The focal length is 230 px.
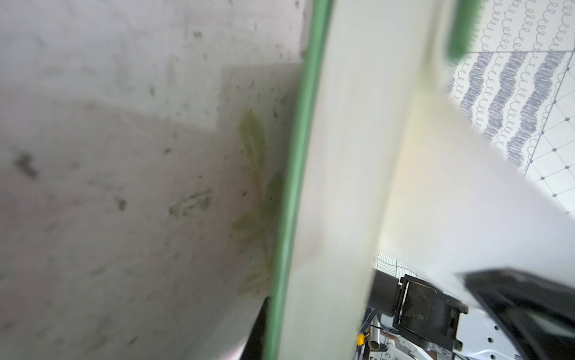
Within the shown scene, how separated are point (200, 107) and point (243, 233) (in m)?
0.050

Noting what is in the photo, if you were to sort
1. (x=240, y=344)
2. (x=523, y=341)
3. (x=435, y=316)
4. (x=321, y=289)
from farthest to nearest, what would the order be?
(x=435, y=316), (x=240, y=344), (x=523, y=341), (x=321, y=289)

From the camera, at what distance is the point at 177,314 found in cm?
7.4

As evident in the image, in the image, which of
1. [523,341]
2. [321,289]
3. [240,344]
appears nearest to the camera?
[321,289]

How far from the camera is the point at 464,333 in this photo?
305 mm

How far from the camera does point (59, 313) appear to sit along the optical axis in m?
0.047

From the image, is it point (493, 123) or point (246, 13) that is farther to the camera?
point (493, 123)

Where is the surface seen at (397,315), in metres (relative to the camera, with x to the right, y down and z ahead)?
(0.165, 0.191, 0.336)

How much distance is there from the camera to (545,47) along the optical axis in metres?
0.453

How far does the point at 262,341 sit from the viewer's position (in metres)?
0.069

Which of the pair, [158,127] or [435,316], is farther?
[435,316]

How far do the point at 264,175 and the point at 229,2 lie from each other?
5.6 centimetres

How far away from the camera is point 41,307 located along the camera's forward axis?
45 mm

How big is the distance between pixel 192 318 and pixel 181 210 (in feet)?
0.133

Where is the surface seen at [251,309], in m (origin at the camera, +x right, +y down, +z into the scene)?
(-0.018, 0.061, 0.115)

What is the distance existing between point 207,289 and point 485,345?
15.72 inches

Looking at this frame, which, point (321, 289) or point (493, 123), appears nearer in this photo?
point (321, 289)

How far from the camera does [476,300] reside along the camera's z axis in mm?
80

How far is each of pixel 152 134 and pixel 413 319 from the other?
403 millimetres

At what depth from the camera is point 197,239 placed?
74 mm

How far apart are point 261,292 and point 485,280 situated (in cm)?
9.5

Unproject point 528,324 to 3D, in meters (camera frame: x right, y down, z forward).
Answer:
(0.082, 0.046, 0.075)

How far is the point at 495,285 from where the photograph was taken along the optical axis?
0.232ft
